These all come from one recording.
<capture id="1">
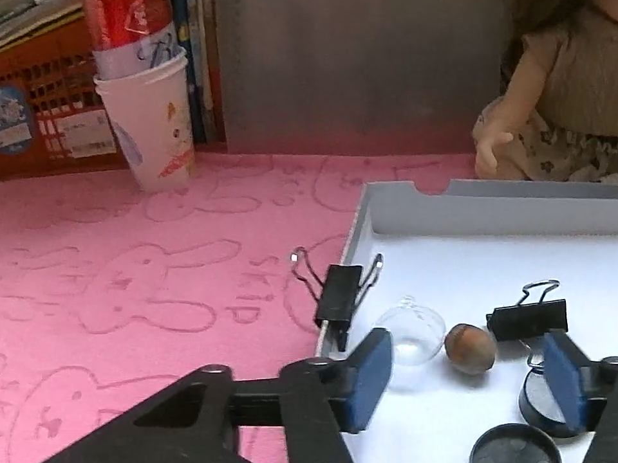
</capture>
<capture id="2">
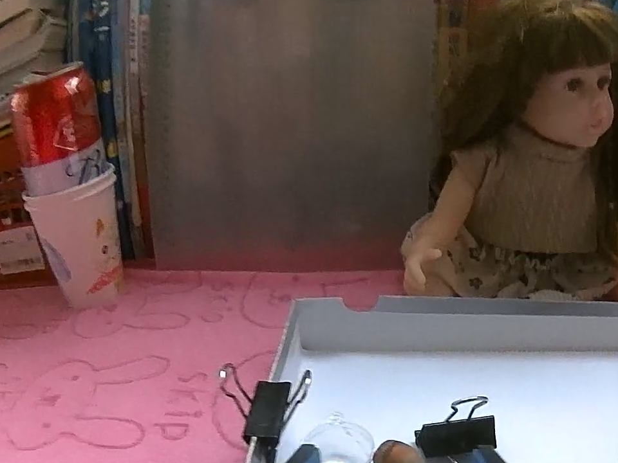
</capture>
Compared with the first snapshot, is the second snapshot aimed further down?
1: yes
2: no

2

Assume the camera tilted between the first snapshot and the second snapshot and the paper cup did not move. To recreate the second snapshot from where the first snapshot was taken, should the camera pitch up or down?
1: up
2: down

1

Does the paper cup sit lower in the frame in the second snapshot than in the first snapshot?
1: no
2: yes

2

